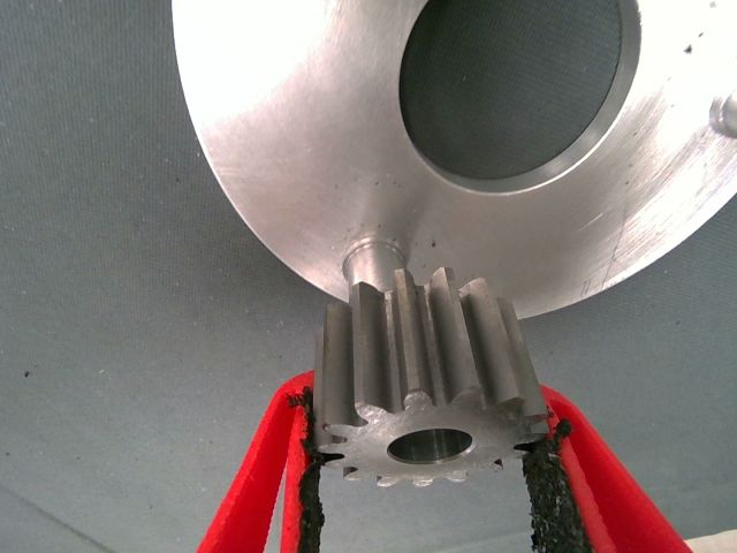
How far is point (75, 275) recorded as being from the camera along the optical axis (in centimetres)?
11.7

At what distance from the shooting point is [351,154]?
0.325 feet

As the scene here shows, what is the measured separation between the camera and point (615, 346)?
0.15 m

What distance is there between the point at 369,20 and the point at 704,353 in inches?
6.21

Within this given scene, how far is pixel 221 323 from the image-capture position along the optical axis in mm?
132

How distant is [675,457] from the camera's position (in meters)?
0.20

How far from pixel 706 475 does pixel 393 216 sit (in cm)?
21.2

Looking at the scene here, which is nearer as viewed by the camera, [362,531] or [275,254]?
[275,254]

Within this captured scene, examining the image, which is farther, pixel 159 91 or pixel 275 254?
pixel 275 254

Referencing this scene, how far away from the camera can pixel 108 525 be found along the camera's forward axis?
0.640 ft

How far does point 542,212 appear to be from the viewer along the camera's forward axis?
0.11 meters

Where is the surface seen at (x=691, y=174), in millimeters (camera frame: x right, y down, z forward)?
(77, -26, 108)

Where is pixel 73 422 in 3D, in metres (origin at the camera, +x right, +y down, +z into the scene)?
(-0.104, 0.049, 0.152)

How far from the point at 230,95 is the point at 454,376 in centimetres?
6.9

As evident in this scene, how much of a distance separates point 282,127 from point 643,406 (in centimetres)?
16.8

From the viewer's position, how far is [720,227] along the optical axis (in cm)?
12.5

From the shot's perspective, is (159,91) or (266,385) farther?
(266,385)

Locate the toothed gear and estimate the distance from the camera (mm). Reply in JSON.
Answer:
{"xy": [420, 358], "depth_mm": 70}
